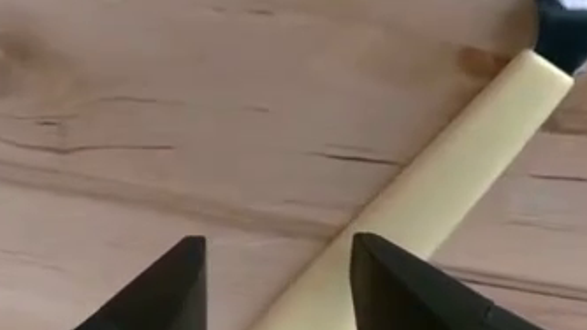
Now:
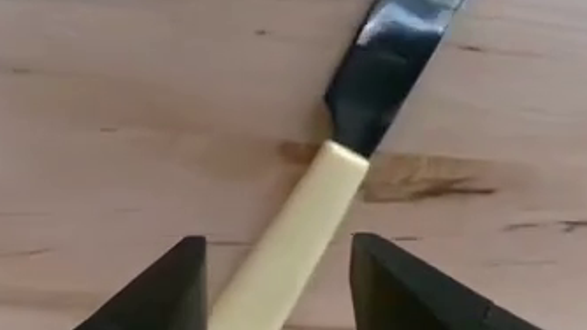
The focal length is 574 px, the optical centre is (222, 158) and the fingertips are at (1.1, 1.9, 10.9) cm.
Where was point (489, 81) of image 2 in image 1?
out of view
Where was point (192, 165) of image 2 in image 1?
[356, 65]
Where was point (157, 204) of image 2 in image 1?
[307, 106]
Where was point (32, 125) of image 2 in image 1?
out of view
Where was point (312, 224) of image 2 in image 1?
[485, 149]
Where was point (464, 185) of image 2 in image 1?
out of view
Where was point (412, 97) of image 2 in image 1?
out of view
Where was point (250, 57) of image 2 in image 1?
out of view
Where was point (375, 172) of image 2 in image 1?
[568, 96]
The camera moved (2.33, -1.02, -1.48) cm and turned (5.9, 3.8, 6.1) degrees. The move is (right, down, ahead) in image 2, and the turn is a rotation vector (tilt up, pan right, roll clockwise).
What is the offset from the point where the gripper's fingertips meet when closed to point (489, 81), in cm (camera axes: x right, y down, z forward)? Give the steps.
In image 1: out of view, so can't triangulate
Estimated depth ≈ 12.2 cm
Right of the camera = (x - centre x) * depth / focal length = (489 - 222) * 12.2 / 574 = 5.7 cm
Down from the camera = (y - centre y) * depth / focal length = (81 - 158) * 12.2 / 574 = -1.6 cm
From the fingertips = (right, down, depth) - fingertips = (5.7, -1.6, 12.2) - (1.1, 1.9, 10.9) = (4.6, -3.5, 1.3) cm
If I closed now, would that point be between the fingertips? no
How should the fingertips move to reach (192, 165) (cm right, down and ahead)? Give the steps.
In image 1: (356, 65)
Lens distortion: small
Corrected for the turn = (356, 65) rotated by (-5.9, -3.8, -6.1) degrees = (308, 114)
Disparity in x = 308 - 192 = 116 px
Pixels from centre = 308 - 222 = 86 px
Depth = (focal length * move right - pixels from centre * move ahead) / disparity = (574 * 2.33 - 86 * (-1.48)) / 116 = (1337.42 - (-127.28)) / 116 = 1464.7 / 116 = 12.6 cm
Right of the camera = (x - centre x) * depth / focal length = (192 - 222) * 12.6 / 574 = -0.7 cm
Down from the camera = (y - centre y) * depth / focal length = (165 - 158) * 12.6 / 574 = 0.2 cm
From the fingertips = (right, down, depth) - fingertips = (-0.7, 0.2, 12.6) - (1.1, 1.9, 10.9) = (-1.8, -1.7, 1.7) cm
If I closed now, would that point be between the fingertips? no
